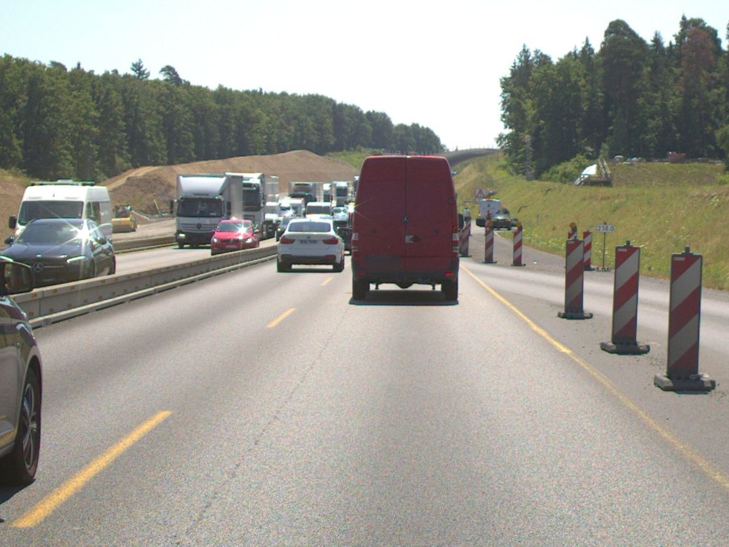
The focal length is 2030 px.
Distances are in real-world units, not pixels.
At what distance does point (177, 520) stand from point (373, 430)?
423cm

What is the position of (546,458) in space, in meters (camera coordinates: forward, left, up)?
(12.76, -1.15, -1.16)

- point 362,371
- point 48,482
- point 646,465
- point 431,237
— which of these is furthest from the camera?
point 431,237

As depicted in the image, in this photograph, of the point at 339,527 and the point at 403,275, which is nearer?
the point at 339,527

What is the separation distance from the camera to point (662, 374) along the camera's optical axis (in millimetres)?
19524

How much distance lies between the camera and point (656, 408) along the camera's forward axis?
52.6ft

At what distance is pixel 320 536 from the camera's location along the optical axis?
960 centimetres

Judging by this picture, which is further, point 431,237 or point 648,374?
point 431,237

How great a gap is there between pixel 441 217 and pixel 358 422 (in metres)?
21.0

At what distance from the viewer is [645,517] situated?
10276 millimetres

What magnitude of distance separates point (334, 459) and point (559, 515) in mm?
2623

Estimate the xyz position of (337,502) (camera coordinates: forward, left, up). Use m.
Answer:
(10.81, 0.15, -1.21)

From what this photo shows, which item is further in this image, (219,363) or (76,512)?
(219,363)

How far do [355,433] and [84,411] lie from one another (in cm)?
248

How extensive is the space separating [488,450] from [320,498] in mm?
2384

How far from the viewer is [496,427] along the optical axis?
574 inches

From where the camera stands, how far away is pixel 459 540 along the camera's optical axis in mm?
9526

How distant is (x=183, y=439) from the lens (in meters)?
13.5

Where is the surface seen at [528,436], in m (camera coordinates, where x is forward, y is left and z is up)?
(13.97, -1.13, -1.12)

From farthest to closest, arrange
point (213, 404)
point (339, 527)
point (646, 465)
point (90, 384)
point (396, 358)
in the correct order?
1. point (396, 358)
2. point (90, 384)
3. point (213, 404)
4. point (646, 465)
5. point (339, 527)

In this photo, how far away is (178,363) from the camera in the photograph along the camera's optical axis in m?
20.6

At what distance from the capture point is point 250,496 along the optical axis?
430 inches

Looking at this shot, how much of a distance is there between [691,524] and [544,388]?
7811 mm
